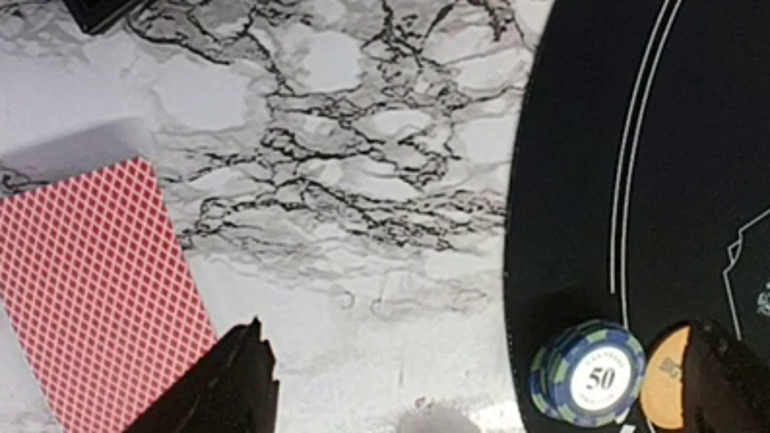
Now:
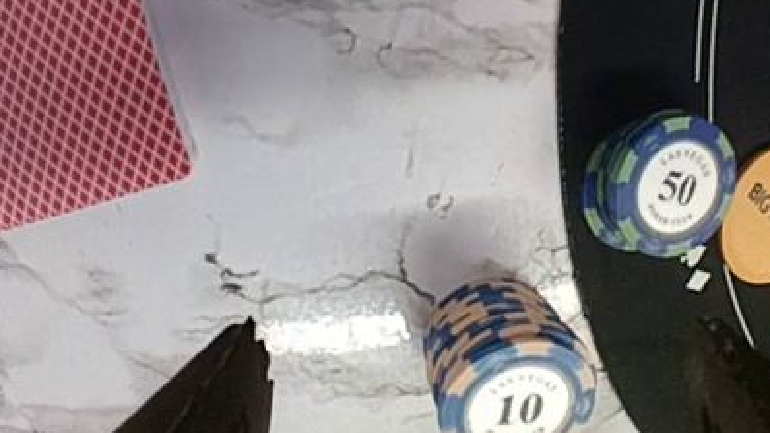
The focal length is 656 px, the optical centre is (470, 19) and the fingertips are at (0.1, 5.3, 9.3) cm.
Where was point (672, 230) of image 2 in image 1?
[599, 407]
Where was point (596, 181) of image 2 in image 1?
[539, 376]
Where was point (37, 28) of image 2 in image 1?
[111, 299]
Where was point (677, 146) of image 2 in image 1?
[598, 351]
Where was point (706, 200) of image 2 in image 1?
[623, 384]
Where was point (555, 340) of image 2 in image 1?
out of view
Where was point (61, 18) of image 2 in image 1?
[129, 291]
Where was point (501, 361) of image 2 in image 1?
out of view
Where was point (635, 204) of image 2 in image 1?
[569, 395]
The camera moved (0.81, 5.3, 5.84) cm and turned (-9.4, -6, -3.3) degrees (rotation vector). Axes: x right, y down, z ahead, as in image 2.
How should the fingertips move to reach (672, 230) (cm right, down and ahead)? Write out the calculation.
Match in image 1: (599, 407)
Lens distortion: too large to triangulate
Estimated depth ≈ 16.7 cm
Right of the camera ≈ 5.5 cm
Down from the camera ≈ 5.7 cm
Offset = (right, down, depth) - fingertips = (5.5, 5.7, 16.7) - (0.1, 5.3, 9.3) = (5.4, 0.4, 7.4) cm
Would the fingertips close on that exact spot? no
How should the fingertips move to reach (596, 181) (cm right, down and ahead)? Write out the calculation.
Match in image 1: (539, 376)
Lens distortion: too large to triangulate
Estimated depth ≈ 17.8 cm
Right of the camera = (x - centre x) · depth / focal length = (596 - 470) · 17.8 / 656 = 3.4 cm
Down from the camera = (y - centre y) · depth / focal length = (181 - 19) · 17.8 / 656 = 4.4 cm
Offset = (right, down, depth) - fingertips = (3.4, 4.4, 17.8) - (0.1, 5.3, 9.3) = (3.3, -0.9, 8.5) cm
Would the fingertips close on that exact spot? no
